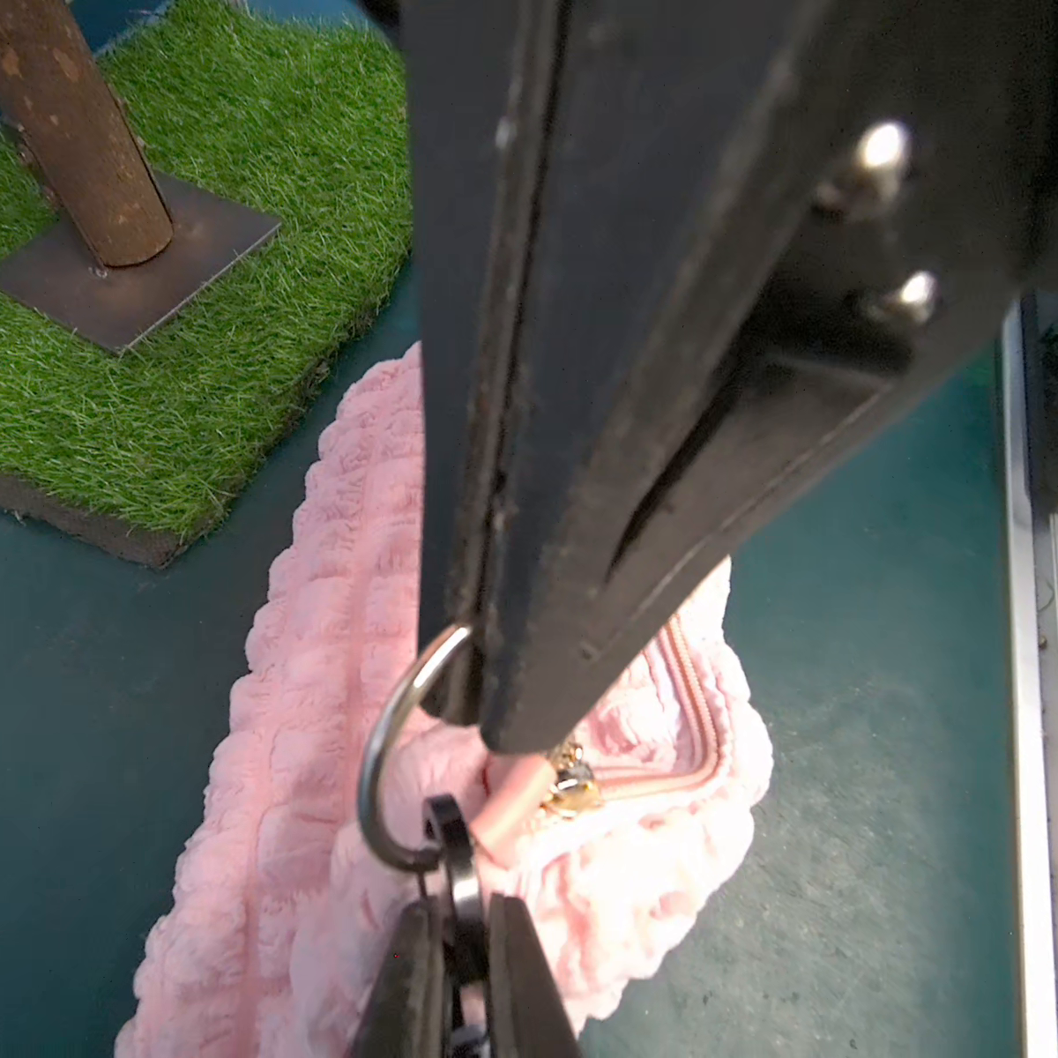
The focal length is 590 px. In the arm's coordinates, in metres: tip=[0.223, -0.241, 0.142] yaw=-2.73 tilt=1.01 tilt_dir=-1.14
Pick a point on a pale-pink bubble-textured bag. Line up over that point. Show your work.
Pale-pink bubble-textured bag: at (268, 942)
Going straight down, the gripper lands at: (474, 896)
Offset right in the image ≈ -0.042 m
Offset up in the image ≈ -0.006 m
Image right, in the arm's axes = (cos(yaw), sin(yaw)) = (cos(-2.73), sin(-2.73)) = (-0.916, -0.400)
Image up, in the arm's axes = (-sin(yaw), cos(yaw)) = (0.400, -0.916)
Move = offset right · image right + offset up · image up = -0.042 · (-0.916, -0.400) + (-0.006) · (0.400, -0.916) = (0.036, 0.022) m
New position = tip + move = (0.223, -0.241) + (0.036, 0.022) = (0.259, -0.219) m
Length of the move = √(0.036² + 0.022²) = 0.042 m
Lined up already (within 0.02 m)? 0.042 ≥ 0.02, so no
